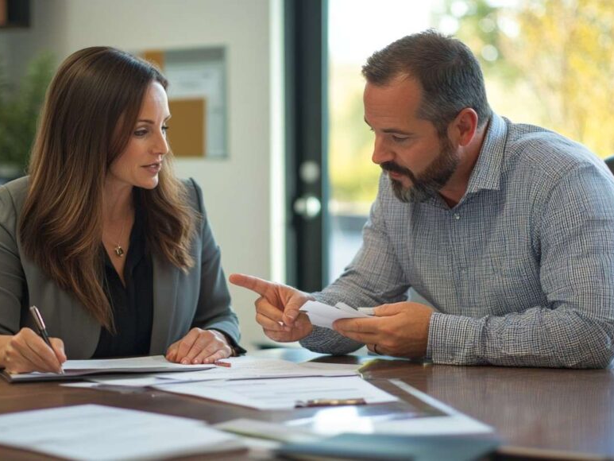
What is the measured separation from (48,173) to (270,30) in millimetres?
1977

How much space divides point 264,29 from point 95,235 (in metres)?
2.05

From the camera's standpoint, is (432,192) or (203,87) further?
(203,87)

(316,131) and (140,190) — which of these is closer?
(140,190)

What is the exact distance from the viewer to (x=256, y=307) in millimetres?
1886

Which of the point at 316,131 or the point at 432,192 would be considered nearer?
the point at 432,192

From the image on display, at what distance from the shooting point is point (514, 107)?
3561 millimetres

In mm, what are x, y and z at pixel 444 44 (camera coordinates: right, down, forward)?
(272, -367, 1945)

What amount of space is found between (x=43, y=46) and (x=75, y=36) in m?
0.22

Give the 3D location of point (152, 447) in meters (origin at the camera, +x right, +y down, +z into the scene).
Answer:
(-0.17, 0.24, 1.08)

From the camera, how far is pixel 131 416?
125cm

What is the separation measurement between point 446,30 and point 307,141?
715 millimetres

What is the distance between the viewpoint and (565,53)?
11.2 feet

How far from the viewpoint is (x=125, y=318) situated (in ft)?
6.60

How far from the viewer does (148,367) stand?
162cm

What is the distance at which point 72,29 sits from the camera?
439 cm

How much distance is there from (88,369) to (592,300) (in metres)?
0.86

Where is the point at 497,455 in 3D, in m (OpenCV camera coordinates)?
(0.21, 0.25, 1.10)

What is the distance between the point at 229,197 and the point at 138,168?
1976mm

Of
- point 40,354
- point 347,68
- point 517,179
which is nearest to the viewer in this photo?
point 40,354

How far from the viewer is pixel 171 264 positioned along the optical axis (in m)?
2.06

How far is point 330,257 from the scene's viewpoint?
4003 millimetres

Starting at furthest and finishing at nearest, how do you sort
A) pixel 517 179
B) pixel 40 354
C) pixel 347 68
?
pixel 347 68, pixel 517 179, pixel 40 354
